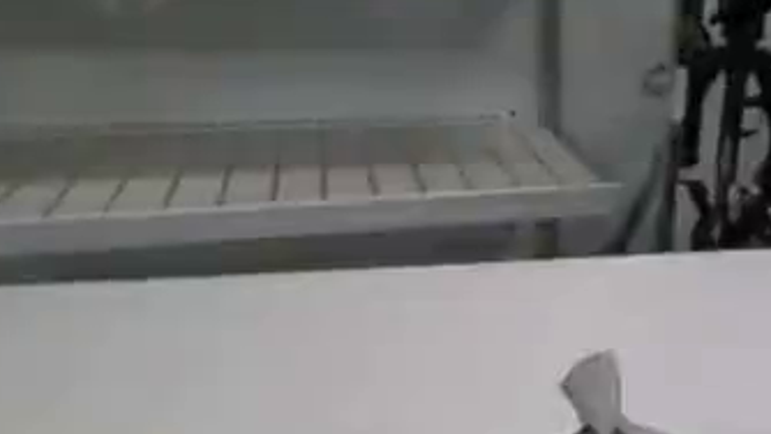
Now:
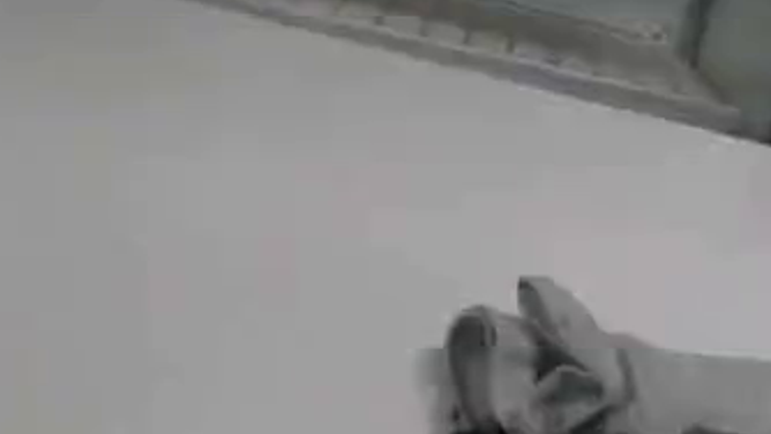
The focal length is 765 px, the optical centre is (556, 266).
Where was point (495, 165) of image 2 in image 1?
[421, 428]
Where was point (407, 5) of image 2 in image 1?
[246, 160]
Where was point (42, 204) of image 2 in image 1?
out of view
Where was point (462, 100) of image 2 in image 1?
[354, 328]
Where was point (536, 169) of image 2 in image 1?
[468, 415]
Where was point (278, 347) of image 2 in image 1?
out of view
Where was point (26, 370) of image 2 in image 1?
out of view
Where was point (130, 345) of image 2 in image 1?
out of view
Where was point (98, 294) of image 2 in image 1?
out of view
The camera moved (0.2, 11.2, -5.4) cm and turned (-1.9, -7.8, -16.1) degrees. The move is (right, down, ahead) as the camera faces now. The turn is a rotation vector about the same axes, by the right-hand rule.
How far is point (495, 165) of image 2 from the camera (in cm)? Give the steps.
Match in image 1: (421, 428)
Lens distortion: small
Corrected for the turn = (421, 428) rotated by (1.9, 7.8, 16.1) degrees = (491, 371)
Parallax in y = 371 - 165 = 206 px
Pixels from centre = 371 - 266 = 105 px
Depth = (focal length * move down - pixels from centre * move ahead) / parallax = (765 * 11.2 - 105 * (-5.4)) / 206 = (8568 - (-567)) / 206 = 9135 / 206 = 44.3 cm
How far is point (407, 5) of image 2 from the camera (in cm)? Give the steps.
Match in image 1: (246, 160)
Lens distortion: small
Corrected for the turn = (246, 160) rotated by (1.9, 7.8, 16.1) degrees = (402, 74)
Parallax in y = 74 - 5 = 69 px
Pixels from centre = 74 - 266 = -192 px
Depth = (focal length * move down - pixels from centre * move ahead) / parallax = (765 * 11.2 - (-192) * (-5.4)) / 69 = (8568 - 1036.8) / 69 = 7531.2 / 69 = 109.1 cm
